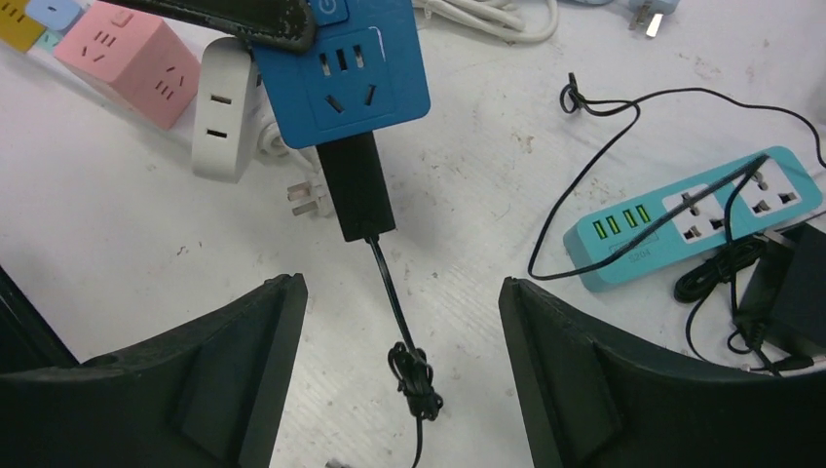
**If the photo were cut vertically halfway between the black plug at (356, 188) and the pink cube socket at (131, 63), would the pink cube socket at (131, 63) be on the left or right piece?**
Left.

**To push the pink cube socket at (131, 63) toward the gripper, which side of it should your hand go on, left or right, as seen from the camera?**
Left.

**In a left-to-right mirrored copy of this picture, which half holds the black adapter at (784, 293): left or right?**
Left.

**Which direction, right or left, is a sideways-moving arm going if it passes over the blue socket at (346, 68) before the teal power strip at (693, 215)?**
Right.

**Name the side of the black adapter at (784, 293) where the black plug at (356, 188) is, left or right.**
Left.

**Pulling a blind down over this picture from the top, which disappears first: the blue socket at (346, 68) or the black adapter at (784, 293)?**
The blue socket.

